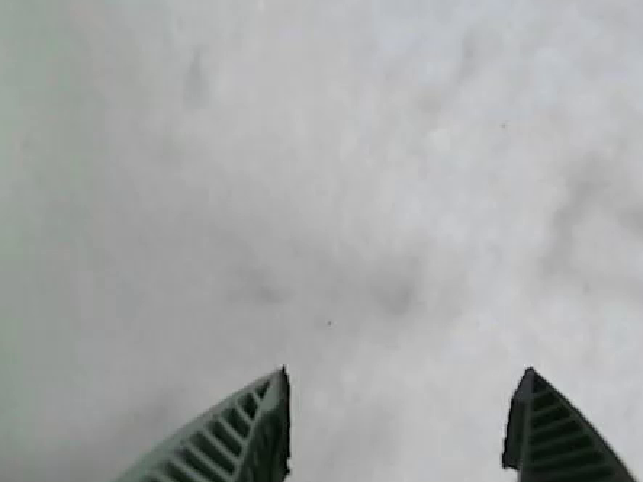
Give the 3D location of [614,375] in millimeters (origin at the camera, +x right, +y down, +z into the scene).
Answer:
(60, 28, 136)

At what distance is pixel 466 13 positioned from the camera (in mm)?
138

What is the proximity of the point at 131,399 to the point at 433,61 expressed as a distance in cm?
9.7

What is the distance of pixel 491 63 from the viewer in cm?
13.7

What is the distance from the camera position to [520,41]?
0.449ft

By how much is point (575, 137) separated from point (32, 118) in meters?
0.115

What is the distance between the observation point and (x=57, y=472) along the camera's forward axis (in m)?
0.145

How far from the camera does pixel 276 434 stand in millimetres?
115

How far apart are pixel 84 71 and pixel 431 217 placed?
81 mm

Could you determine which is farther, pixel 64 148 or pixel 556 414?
pixel 64 148

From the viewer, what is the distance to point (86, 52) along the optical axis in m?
0.144

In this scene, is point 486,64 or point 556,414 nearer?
point 556,414

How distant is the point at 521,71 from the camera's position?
0.137 metres

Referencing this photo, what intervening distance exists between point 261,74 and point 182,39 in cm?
1.9

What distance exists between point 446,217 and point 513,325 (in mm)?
27

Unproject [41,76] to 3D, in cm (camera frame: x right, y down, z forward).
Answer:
(-6.1, -3.6, 14.5)

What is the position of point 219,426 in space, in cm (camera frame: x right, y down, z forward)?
(-1.7, 3.0, 10.8)

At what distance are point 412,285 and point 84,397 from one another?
76mm

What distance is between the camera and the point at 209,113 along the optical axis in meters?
0.142

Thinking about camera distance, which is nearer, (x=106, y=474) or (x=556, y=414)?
(x=556, y=414)

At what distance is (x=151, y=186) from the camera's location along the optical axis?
14.3 centimetres
